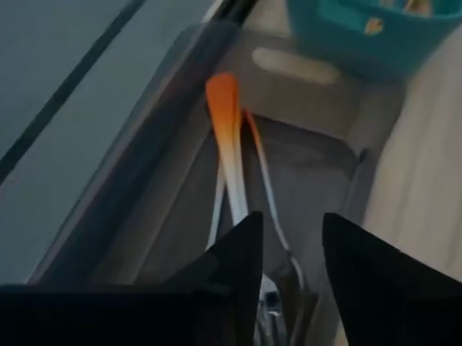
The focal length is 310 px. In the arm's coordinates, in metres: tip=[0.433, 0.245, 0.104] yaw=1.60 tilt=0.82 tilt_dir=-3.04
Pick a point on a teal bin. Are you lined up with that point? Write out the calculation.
Teal bin: at (360, 34)
Going straight down, the gripper lands at: (298, 277)
Offset right in the picture ≈ 0.052 m
Offset up in the picture ≈ 0.162 m
Picture right, in the arm's axes = (cos(yaw), sin(yaw)) = (cos(1.60), sin(1.60)) = (-0.029, 1.000)
Picture up, in the arm's axes = (-sin(yaw), cos(yaw)) = (-1.000, -0.029)
Move = offset right × picture right + offset up × picture up = 0.052 × (-0.029, 1.000) + 0.162 × (-1.000, -0.029) = (-0.164, 0.047) m
Target = tip + move = (0.433, 0.245) + (-0.164, 0.047) = (0.269, 0.292) m
Distance to move = √((-0.164)² + 0.047²) = 0.171 m
Lined up (within 0.02 m)? 0.171 ≥ 0.02, so no
